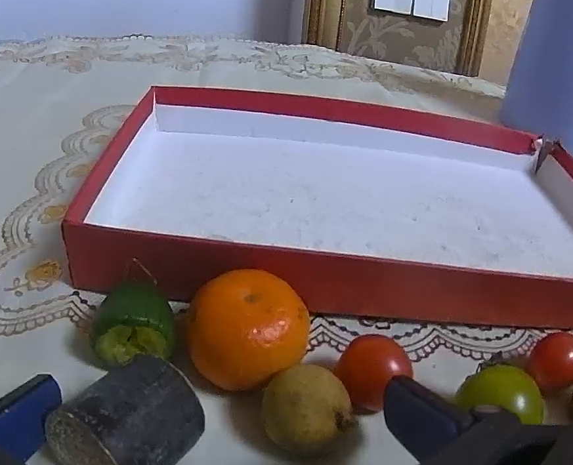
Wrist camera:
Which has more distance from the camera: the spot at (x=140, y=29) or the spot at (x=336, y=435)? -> The spot at (x=140, y=29).
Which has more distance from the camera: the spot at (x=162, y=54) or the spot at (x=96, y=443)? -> The spot at (x=162, y=54).
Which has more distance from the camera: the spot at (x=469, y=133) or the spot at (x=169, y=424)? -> The spot at (x=469, y=133).
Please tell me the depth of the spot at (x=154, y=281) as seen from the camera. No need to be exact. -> 19 centimetres.
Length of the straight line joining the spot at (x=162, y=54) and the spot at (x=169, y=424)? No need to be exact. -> 51 centimetres.
